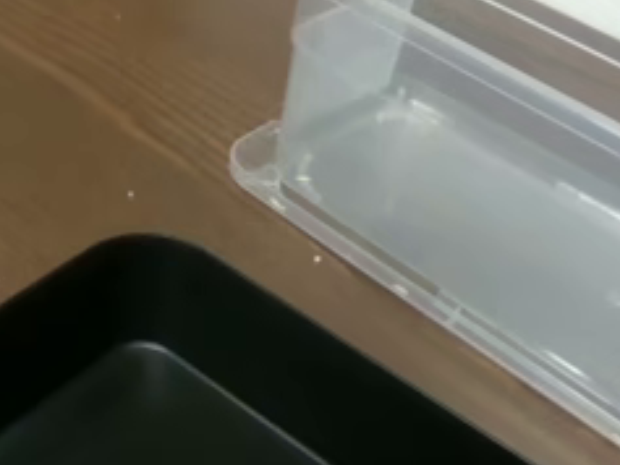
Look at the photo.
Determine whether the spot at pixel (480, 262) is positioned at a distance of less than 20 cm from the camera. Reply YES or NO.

NO

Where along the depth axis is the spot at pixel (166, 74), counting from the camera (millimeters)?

Around 416 mm

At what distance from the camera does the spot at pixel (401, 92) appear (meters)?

Around 0.30 m

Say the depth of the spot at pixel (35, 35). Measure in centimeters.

Around 42 cm

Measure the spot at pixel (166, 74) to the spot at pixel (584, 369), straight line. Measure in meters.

Around 0.24 m

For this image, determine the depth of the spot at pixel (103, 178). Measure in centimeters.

Around 34 cm

